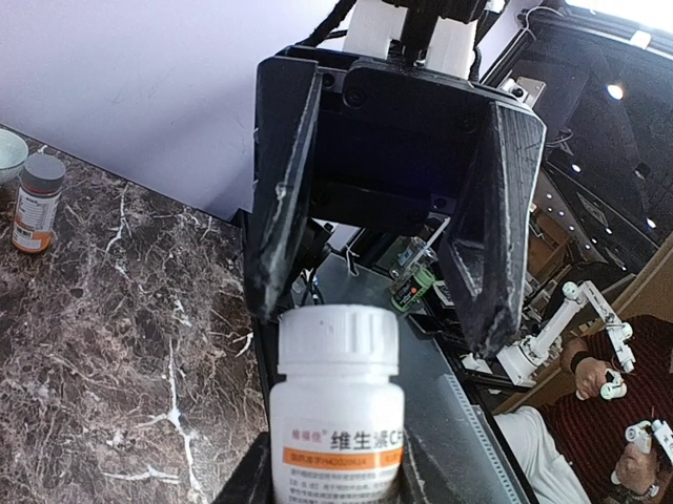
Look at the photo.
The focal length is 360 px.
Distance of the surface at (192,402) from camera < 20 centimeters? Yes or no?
no
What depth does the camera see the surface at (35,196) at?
around 29 centimeters
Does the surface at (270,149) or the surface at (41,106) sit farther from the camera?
the surface at (41,106)
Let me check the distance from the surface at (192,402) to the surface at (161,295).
around 15 centimeters
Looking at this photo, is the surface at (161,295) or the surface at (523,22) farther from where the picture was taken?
the surface at (523,22)
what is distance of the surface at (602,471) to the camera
around 62 centimeters
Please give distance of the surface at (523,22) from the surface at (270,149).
around 84 centimeters
